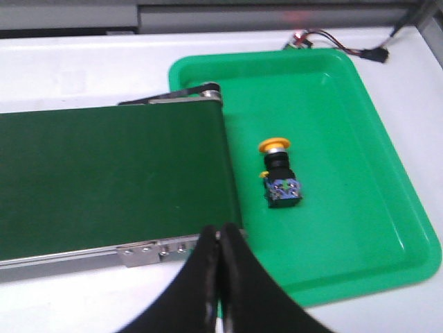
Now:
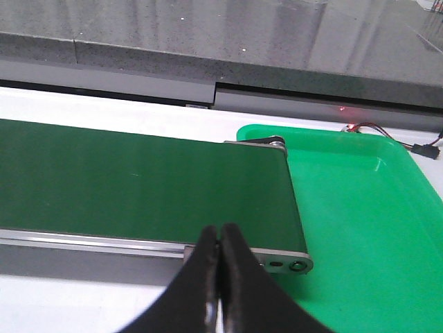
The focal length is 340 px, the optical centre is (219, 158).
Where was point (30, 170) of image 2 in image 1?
out of view
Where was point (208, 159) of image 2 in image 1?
[133, 129]
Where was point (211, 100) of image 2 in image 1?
[136, 23]
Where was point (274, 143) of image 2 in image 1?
[208, 92]
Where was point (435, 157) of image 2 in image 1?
[384, 61]
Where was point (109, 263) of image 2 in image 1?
hidden
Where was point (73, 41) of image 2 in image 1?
out of view
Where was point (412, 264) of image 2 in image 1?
[348, 195]
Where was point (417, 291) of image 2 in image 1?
[351, 223]
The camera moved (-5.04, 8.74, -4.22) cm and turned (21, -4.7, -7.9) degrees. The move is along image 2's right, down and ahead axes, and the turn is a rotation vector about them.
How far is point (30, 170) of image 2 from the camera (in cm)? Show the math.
Same point in image 1: out of view, so can't triangulate
Depth by eye ≈ 33.8 cm
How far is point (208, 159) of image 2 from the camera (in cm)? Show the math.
Same point in image 1: (133, 129)
Lens distortion: small
Corrected for the turn = (133, 129) rotated by (-21, 4.7, 7.9) degrees = (156, 245)
Parallax in y = 245 - 159 = 86 px
Pixels from centre = 245 - 158 = 87 px
Depth = (focal length * move down - pixels from centre * move ahead) / parallax = (340 * 8.74 - 87 * (-4.22)) / 86 = (2971.6 - (-367.14)) / 86 = 3338.74 / 86 = 38.8 cm
